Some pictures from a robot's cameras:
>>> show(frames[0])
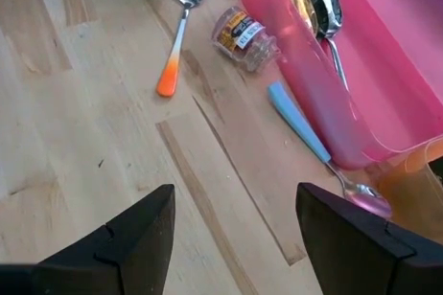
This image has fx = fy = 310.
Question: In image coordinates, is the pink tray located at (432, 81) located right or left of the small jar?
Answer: right

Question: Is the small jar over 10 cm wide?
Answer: nope

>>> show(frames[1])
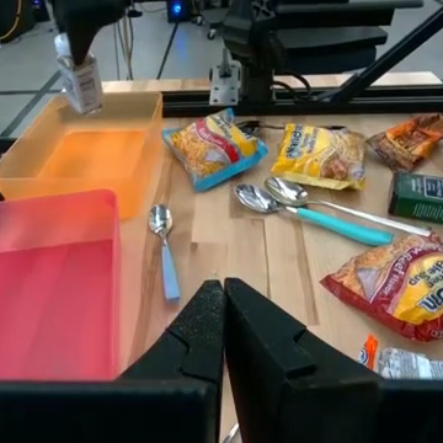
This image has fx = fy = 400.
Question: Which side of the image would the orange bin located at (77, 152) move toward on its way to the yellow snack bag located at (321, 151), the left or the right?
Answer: right

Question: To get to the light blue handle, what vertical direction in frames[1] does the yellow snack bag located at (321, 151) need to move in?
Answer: down

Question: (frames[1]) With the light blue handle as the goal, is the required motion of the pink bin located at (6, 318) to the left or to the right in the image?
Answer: right

